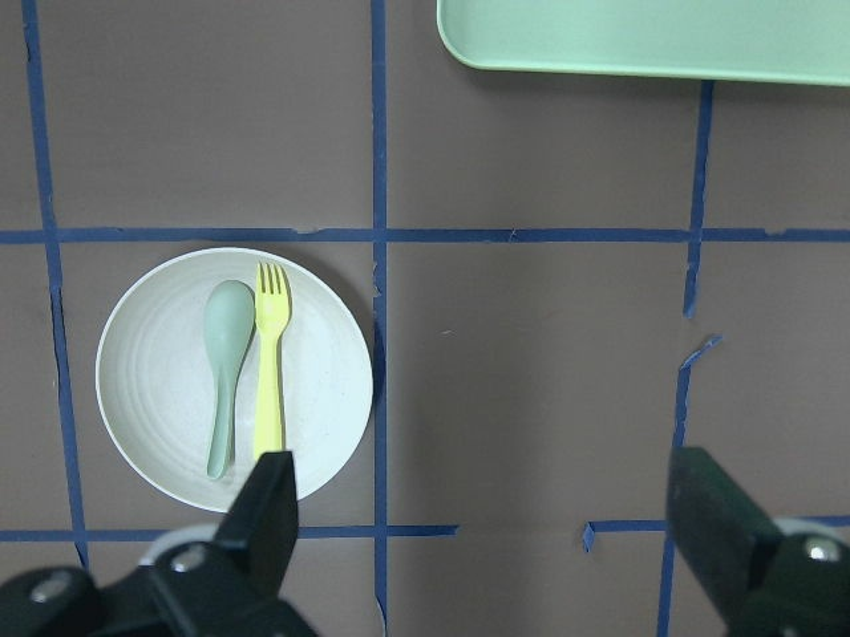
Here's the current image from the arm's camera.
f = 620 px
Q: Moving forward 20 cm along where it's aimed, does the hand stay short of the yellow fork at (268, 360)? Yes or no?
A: yes
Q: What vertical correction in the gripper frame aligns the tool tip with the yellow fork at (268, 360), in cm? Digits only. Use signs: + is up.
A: -5.5
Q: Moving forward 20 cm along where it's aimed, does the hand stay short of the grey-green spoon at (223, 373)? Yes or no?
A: yes
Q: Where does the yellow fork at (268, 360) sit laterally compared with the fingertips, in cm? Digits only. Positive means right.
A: -14.1
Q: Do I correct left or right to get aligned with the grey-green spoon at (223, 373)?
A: left
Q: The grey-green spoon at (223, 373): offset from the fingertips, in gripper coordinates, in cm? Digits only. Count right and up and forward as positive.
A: [-17.4, -6.5, 28.7]
